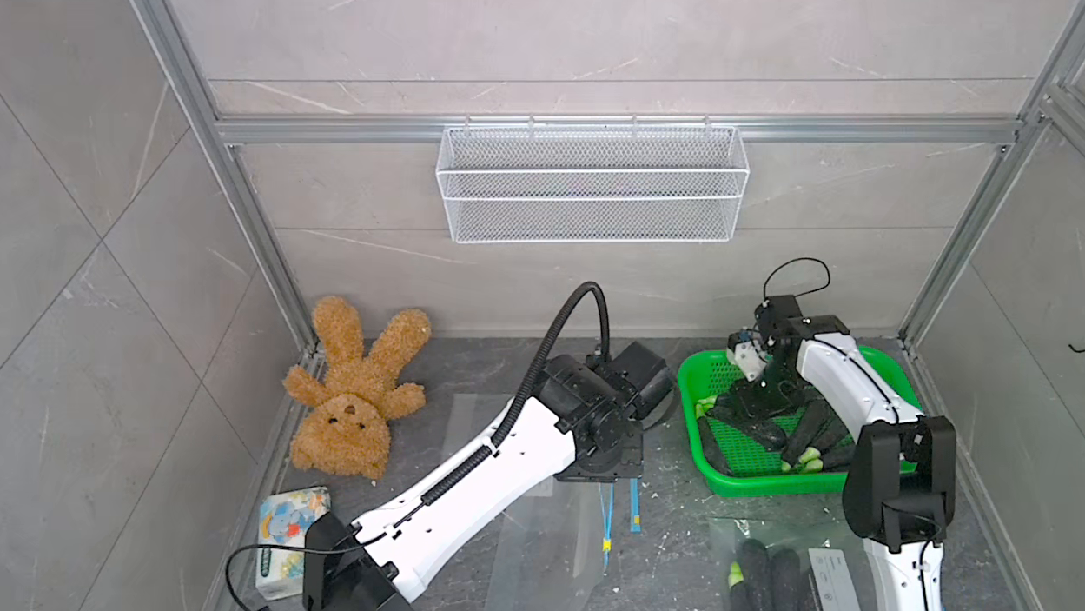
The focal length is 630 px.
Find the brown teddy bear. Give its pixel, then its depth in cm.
(351, 405), 99.1 cm
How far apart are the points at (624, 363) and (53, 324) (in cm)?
60.8
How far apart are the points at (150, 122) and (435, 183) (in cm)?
37.4
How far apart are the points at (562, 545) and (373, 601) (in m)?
0.55
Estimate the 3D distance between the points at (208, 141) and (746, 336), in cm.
85.9
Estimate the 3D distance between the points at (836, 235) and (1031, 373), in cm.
36.8
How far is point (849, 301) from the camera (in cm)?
121.4
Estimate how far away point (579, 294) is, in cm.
61.0
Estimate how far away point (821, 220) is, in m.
1.08
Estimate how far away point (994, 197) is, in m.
1.01
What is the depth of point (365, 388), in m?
1.04
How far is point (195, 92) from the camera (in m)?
0.88
